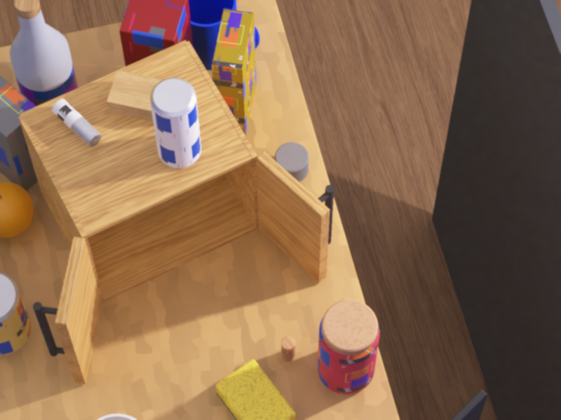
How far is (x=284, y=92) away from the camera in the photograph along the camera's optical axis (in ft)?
7.381

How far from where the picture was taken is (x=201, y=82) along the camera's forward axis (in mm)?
2022

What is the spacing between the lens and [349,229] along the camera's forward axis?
10.457 ft

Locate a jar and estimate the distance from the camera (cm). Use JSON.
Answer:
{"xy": [348, 346], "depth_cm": 192.0}

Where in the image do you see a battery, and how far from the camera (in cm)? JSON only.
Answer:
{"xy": [76, 122], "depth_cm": 197.2}

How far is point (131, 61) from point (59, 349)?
39.1cm

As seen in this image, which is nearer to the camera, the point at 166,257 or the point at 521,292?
the point at 166,257

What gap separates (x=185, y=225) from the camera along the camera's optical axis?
2.151m

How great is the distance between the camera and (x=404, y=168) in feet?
10.658

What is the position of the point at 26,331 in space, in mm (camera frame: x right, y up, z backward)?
(-326, -156, -2063)

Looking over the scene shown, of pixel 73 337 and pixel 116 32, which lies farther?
pixel 116 32

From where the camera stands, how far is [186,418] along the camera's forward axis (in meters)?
2.037

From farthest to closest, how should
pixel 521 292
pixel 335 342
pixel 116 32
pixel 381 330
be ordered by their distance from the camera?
pixel 381 330, pixel 521 292, pixel 116 32, pixel 335 342

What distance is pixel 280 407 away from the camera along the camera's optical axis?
6.592ft

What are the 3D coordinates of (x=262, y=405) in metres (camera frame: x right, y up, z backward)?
(-0.022, -0.245, -2.011)

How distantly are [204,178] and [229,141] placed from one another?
60 mm

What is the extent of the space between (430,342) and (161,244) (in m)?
1.062

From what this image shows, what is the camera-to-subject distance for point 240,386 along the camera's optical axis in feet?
6.635

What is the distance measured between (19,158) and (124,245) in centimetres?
18.0
